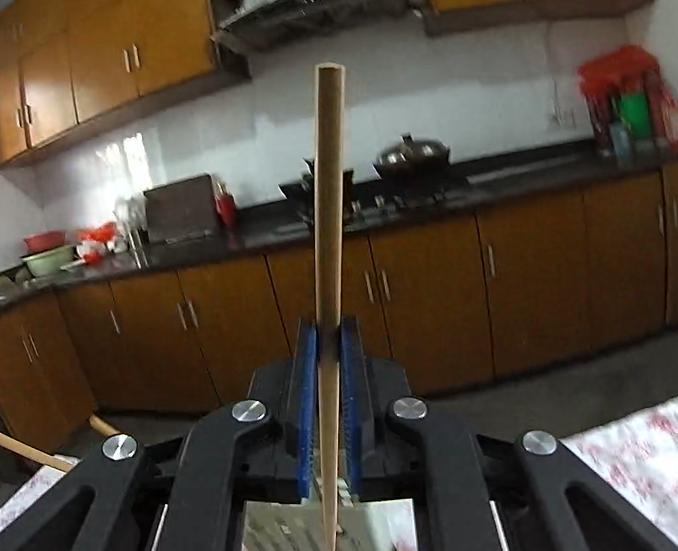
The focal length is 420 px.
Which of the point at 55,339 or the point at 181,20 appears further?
the point at 55,339

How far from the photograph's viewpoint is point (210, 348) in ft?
5.420

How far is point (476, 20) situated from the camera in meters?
1.513

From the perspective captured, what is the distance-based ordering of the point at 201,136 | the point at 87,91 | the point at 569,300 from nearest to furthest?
the point at 569,300
the point at 87,91
the point at 201,136

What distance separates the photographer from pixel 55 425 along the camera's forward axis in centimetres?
156.8

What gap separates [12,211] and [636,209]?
3203 millimetres

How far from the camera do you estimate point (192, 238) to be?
6.483 ft

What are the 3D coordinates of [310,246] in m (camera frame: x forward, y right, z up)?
(1.479, -0.100, 0.101)

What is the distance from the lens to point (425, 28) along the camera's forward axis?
5.559 ft

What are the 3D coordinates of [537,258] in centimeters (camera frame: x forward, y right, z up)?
(138.1, 70.6, 4.4)

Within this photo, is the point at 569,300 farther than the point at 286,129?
No

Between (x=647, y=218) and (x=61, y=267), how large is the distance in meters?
2.852

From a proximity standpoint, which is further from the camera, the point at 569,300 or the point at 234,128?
the point at 234,128

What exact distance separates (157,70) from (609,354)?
7.494ft

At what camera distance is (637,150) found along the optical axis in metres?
1.435

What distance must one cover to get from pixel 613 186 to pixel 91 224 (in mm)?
2683

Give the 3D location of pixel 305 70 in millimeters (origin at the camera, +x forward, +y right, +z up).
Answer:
(1828, -160, 974)

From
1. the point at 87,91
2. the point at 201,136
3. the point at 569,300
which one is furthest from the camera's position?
the point at 201,136

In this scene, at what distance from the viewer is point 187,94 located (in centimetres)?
178.2

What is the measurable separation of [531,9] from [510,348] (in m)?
1.428

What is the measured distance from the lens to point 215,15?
4.887ft

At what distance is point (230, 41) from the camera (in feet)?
5.017

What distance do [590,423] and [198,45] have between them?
2.084m
